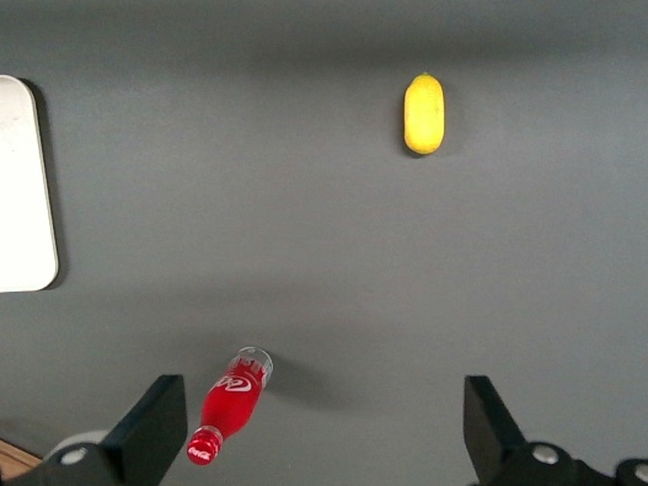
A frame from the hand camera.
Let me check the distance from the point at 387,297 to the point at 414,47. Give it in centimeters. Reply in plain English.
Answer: It's about 29.2 cm.
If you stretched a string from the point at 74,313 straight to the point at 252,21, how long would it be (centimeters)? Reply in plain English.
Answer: About 41.4 cm, straight-line.
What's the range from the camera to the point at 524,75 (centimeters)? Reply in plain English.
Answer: Roughly 53.0 cm from the viewpoint.
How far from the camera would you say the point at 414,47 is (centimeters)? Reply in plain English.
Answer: I'd say 53.6 cm.
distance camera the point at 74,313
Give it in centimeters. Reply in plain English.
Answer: Roughly 63.0 cm.
